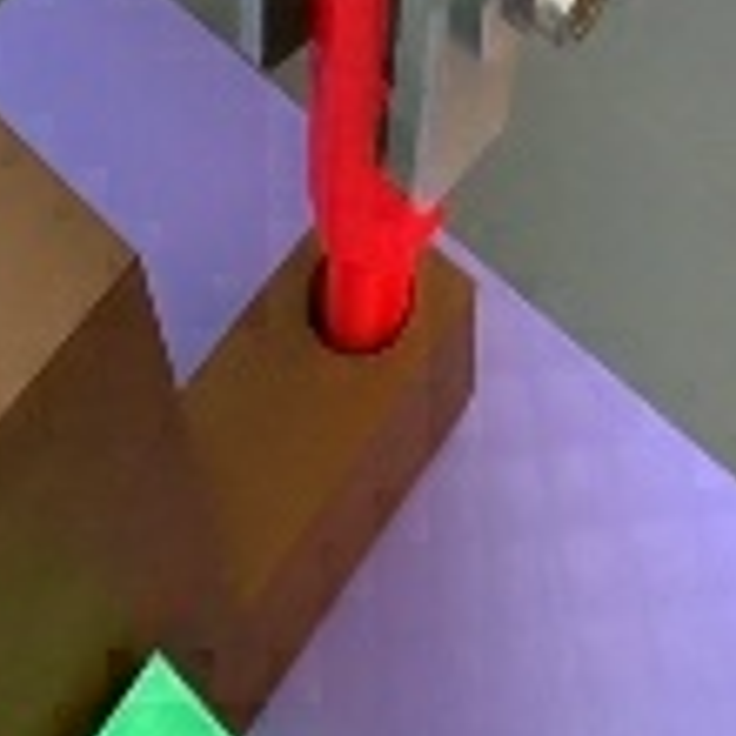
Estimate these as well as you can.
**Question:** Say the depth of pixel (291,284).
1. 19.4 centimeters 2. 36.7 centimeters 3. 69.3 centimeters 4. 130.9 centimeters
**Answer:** 1

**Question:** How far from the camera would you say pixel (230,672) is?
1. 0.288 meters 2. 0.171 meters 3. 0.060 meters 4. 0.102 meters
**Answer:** 2

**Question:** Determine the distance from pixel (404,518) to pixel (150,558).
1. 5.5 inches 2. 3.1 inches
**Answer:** 2

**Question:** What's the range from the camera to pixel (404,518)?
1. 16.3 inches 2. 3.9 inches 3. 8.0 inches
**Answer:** 3

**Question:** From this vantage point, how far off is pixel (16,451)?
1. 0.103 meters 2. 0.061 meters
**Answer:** 1

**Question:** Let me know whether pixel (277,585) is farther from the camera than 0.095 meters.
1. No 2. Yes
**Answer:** 2

